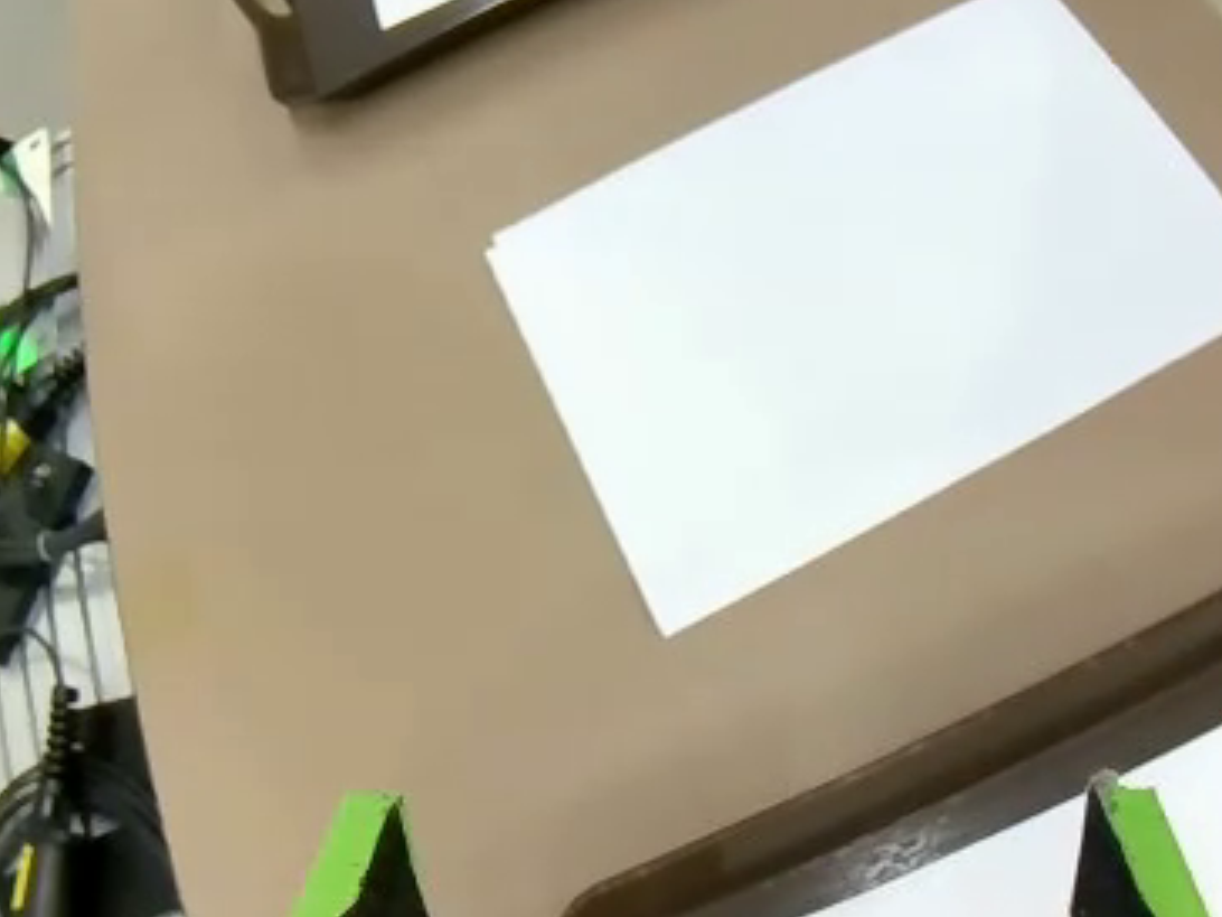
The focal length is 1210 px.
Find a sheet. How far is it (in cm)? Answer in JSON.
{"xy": [948, 243], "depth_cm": 50.8}
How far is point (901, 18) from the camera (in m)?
0.561
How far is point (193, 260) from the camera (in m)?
0.597
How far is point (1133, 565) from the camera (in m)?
0.441
